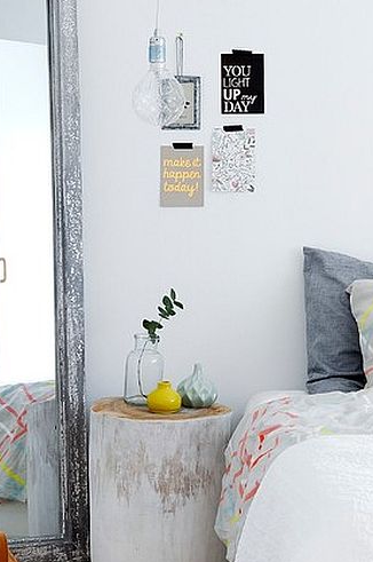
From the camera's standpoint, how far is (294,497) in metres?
2.35

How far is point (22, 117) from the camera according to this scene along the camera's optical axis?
11.9ft

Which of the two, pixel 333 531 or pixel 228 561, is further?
pixel 228 561

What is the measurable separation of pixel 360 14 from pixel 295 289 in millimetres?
816

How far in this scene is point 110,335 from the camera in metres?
3.74

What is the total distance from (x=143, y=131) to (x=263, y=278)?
547 millimetres

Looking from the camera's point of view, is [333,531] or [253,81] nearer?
[333,531]

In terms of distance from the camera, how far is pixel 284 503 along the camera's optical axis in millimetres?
2402

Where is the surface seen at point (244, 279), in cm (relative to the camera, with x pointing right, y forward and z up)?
(17, 377, 0)

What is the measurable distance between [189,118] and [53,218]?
0.49 m

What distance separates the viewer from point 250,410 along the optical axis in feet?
11.3

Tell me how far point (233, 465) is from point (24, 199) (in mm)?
971

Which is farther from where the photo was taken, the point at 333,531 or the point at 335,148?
the point at 335,148

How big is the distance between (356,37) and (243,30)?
13.0 inches

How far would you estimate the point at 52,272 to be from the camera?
12.0 feet

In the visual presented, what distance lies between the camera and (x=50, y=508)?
3.63 meters

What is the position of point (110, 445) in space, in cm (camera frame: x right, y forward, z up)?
(-19, 334, -42)

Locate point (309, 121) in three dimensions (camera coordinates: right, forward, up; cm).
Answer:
(35, 377, 46)

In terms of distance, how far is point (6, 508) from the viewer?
361cm

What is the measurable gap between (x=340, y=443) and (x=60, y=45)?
61.8 inches

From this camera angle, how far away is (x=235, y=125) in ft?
12.3
